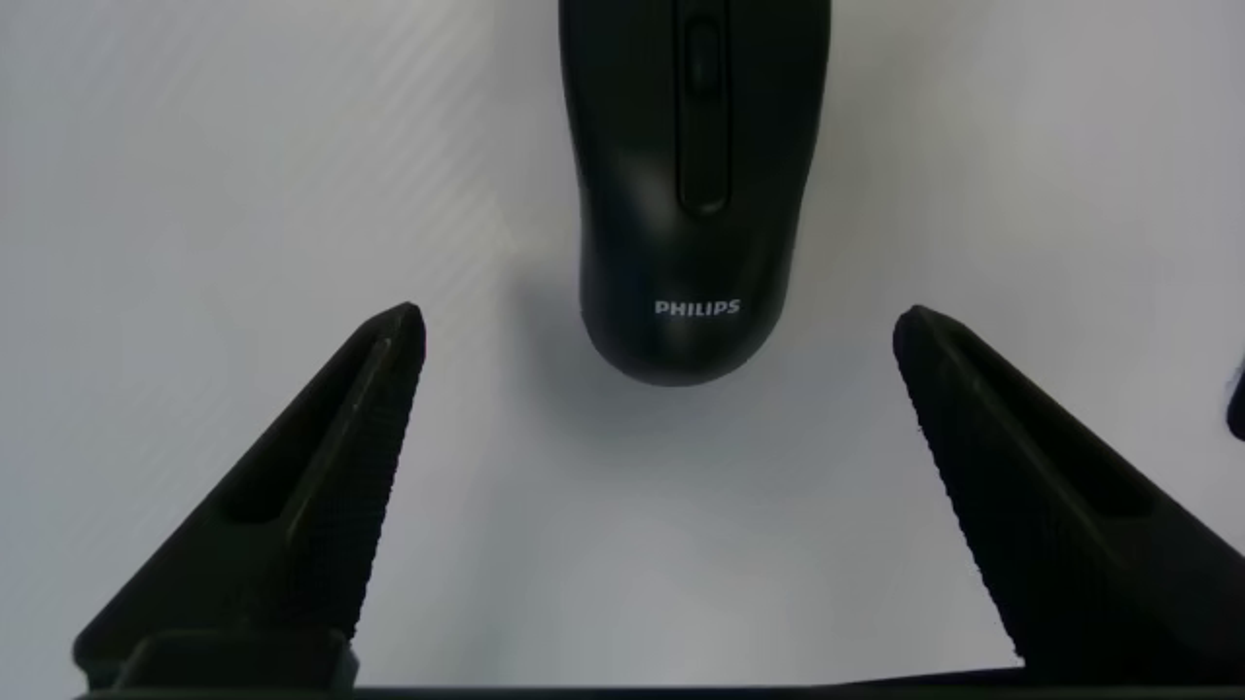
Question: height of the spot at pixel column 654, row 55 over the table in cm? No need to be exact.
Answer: It's 3 centimeters up.

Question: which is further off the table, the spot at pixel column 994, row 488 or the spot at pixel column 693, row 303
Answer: The spot at pixel column 994, row 488 is higher.

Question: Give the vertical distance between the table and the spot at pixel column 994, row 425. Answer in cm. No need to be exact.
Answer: It's 10 centimeters up.

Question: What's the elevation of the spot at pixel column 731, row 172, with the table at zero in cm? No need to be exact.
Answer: Its height is 3 centimeters.

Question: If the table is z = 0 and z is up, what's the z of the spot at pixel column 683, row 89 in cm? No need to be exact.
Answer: Its height is 3 centimeters.

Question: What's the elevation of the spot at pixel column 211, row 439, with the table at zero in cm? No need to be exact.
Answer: It's 0 centimeters up.

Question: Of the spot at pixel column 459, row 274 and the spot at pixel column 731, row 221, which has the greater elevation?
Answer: The spot at pixel column 731, row 221 is higher.

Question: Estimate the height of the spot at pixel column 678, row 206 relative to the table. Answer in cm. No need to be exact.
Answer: It's 3 centimeters up.

